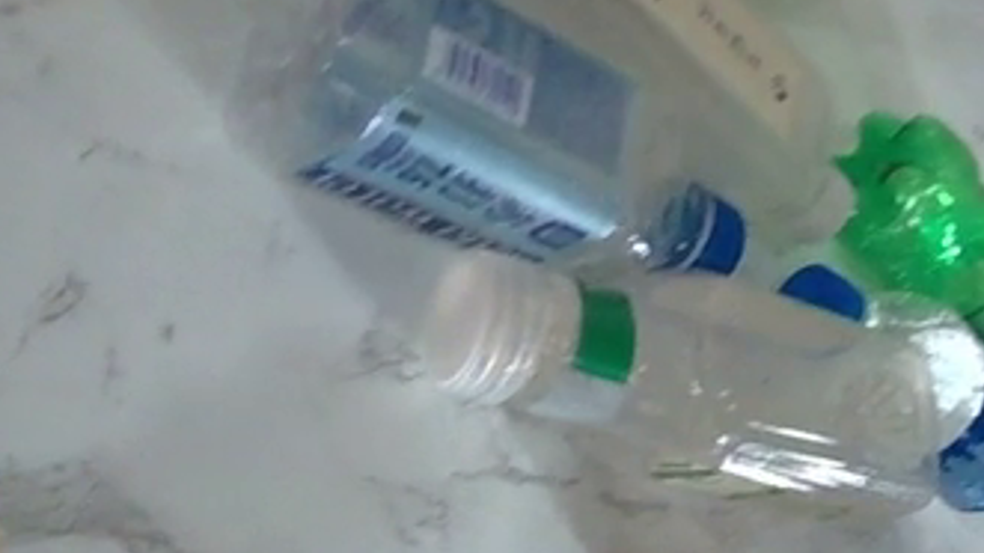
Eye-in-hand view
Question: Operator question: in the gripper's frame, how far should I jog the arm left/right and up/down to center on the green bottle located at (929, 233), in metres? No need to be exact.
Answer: 0.14 metres right; 0.17 metres down

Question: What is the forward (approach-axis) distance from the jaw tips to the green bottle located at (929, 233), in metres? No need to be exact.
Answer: 0.30 metres

